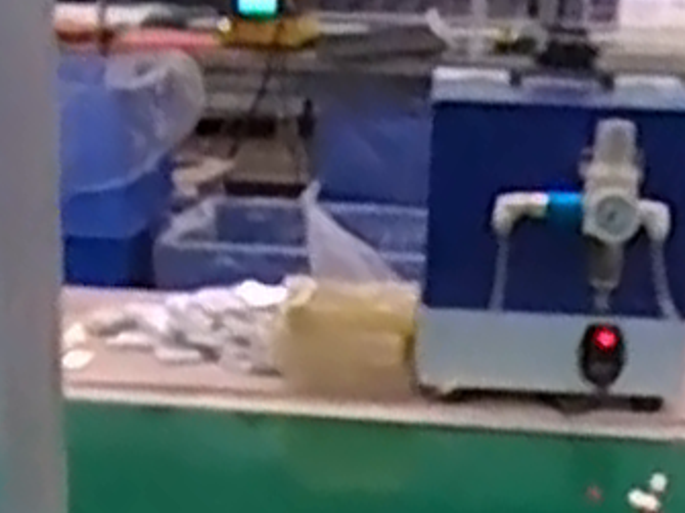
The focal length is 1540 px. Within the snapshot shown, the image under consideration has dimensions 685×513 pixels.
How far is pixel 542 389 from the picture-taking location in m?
1.351

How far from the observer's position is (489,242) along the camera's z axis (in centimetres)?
135.1

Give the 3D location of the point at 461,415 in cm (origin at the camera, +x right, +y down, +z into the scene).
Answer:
(10.6, 14.2, 136.9)

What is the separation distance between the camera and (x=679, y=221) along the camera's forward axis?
1309 millimetres

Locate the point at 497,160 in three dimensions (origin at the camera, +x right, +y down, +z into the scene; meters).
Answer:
(0.135, -0.083, 1.340)

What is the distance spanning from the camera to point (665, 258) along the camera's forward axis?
1.318 metres

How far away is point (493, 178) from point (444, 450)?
0.823ft

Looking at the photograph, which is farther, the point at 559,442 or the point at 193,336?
the point at 193,336

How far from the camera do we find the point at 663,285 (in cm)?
132.5

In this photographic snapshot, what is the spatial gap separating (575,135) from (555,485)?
313 millimetres

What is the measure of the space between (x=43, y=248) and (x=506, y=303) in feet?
1.763

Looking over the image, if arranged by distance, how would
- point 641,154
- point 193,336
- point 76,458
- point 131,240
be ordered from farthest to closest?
point 131,240
point 193,336
point 641,154
point 76,458

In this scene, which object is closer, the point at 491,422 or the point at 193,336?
the point at 491,422

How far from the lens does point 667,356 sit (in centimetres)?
137.5

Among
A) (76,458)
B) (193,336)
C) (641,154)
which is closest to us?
(76,458)

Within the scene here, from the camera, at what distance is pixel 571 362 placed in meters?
1.340

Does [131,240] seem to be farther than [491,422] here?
Yes

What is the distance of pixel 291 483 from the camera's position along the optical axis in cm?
132.8

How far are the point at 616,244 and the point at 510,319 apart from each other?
0.117 meters

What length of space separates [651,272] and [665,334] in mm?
76

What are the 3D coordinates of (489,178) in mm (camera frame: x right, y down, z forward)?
(126, -67, 1325)

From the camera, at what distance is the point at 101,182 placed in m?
2.587

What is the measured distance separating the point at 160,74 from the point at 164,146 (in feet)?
0.438
